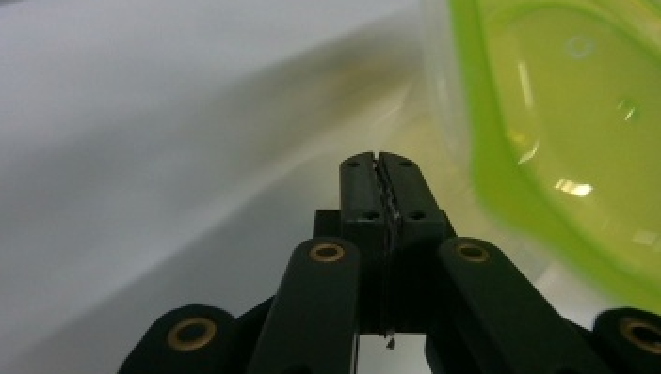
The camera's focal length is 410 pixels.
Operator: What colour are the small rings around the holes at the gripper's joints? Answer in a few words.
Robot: Gold or brass-coloured
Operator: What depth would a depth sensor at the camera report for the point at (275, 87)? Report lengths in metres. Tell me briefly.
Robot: Roughly 0.137 m.
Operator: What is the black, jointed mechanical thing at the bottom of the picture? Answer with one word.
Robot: Gripper
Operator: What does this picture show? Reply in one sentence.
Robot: A closed black robot gripper points over a plain white surface, with part of a translucent green plastic container at the upper right.
